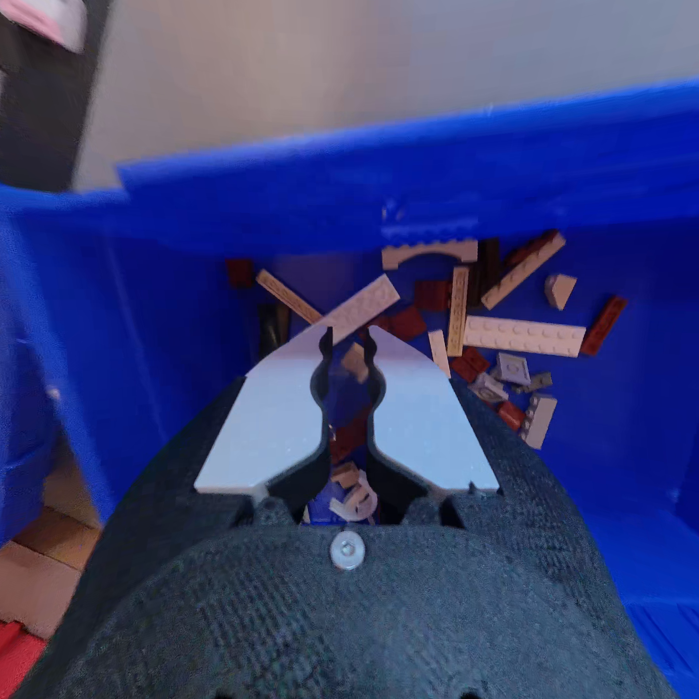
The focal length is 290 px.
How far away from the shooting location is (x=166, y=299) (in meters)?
0.12

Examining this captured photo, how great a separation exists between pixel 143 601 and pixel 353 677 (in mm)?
32

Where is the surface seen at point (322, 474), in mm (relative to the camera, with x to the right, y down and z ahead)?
(-7, 32, 75)

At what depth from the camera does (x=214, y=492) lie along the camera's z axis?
0.204 ft

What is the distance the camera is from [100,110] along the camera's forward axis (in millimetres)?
151

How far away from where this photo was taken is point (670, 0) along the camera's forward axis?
124 mm

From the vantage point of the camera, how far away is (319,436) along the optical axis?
75 millimetres

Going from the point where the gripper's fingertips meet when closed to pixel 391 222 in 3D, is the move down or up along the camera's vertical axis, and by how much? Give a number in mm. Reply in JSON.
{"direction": "up", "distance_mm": 39}

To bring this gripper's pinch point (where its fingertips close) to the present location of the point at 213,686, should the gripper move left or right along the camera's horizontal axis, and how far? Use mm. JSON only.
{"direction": "left", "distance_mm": 17}

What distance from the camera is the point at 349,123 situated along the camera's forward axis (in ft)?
0.48

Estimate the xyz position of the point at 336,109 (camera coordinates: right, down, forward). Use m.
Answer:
(-0.007, -0.118, 0.144)

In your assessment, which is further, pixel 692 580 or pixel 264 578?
pixel 692 580

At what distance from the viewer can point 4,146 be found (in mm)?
158

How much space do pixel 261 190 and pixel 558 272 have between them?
15.7cm

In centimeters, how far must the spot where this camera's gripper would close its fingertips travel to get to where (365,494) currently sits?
12.0

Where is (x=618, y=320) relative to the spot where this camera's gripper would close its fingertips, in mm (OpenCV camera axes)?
(148, -7, 16)

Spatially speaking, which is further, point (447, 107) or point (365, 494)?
point (365, 494)

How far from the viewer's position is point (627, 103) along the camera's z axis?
0.178ft

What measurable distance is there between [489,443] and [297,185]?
0.08 m

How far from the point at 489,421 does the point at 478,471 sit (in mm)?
17

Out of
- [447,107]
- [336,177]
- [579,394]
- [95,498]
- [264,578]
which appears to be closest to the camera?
[264,578]

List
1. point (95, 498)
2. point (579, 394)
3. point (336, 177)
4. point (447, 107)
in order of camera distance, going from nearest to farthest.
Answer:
1. point (336, 177)
2. point (95, 498)
3. point (447, 107)
4. point (579, 394)

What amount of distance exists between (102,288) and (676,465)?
0.30 m

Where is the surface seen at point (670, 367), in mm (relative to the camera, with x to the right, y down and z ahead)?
(180, 10, 165)

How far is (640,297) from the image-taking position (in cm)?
15.7

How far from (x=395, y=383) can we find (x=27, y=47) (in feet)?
0.79

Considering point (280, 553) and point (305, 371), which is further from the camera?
point (305, 371)
